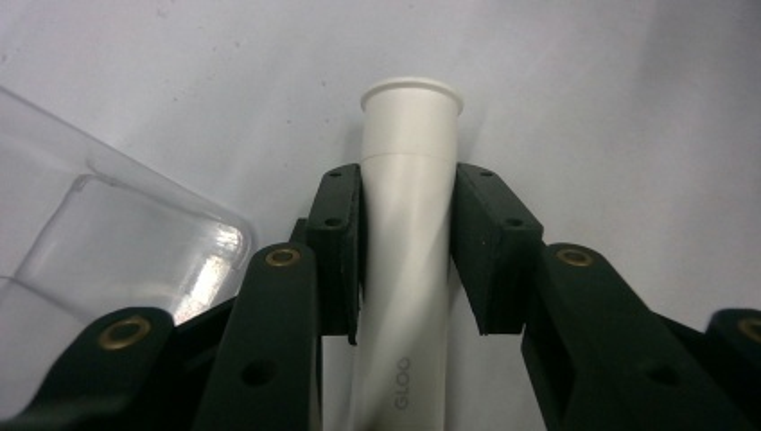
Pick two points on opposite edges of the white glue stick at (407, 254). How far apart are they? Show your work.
Physical size ≈ 1.7 cm
Opposite edges: (368, 253), (447, 256)
Size in pixels = √((447 - 368)² + (256 - 253)²) = 79 px
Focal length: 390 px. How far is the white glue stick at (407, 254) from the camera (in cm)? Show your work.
Depth = focal length × physical size / size in pixels = 390 × 1.7 / 79 = 8.4 cm
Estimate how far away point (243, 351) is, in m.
0.051
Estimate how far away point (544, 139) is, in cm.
11.5
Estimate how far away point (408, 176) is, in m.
0.082
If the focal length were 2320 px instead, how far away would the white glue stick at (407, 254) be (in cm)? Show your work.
Depth = focal length × physical size / size in pixels = 2320 × 1.7 / 79 = 49.9 cm
